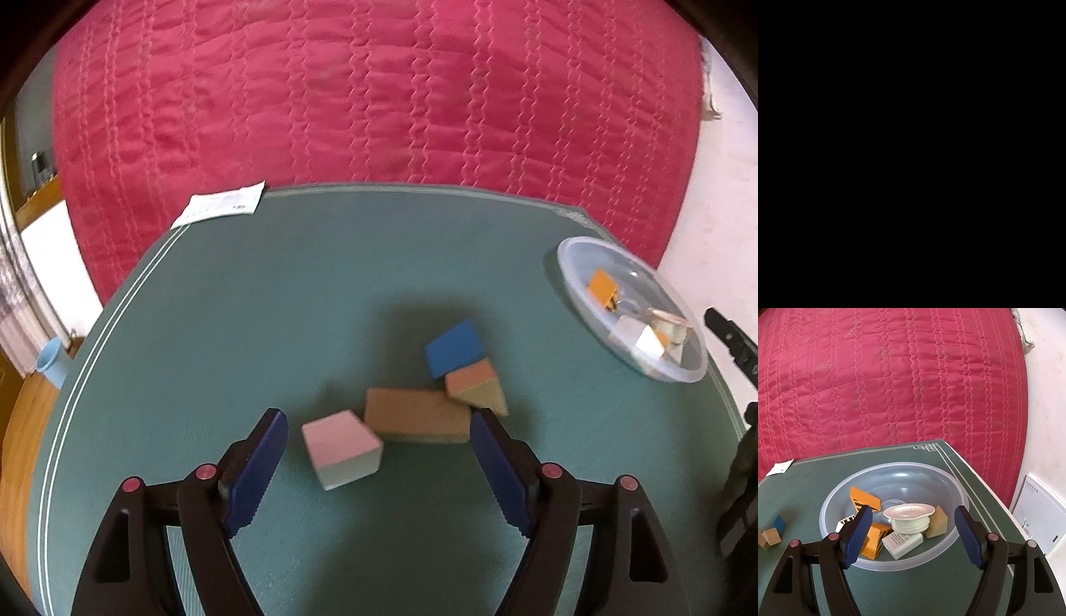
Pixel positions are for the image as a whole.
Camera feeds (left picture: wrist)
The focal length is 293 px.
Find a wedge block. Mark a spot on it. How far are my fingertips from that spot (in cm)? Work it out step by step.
Where the fingertips would meet: pixel (381, 406), depth ≈ 13.1 cm
Wedge block: pixel (475, 386), depth ≈ 14.9 cm
Forward = object depth − fingertip depth = 14.9 − 13.1 = 1.8 cm
Right of the fingertips ≈ 5.1 cm
Down from the fingertips ≈ -0.5 cm
Total distance = √(forward² + right² + down²) = √(1.8² + 5.1² + (-0.5)²) = 5.4 cm
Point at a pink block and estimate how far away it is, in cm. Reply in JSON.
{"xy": [341, 448], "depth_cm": 12.2}
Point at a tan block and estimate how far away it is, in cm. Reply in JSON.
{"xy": [416, 419], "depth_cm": 15.0}
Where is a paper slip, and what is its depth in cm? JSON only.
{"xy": [219, 207], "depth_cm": 37.2}
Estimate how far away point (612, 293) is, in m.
0.22
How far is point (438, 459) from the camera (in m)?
0.15
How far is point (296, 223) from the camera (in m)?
0.34
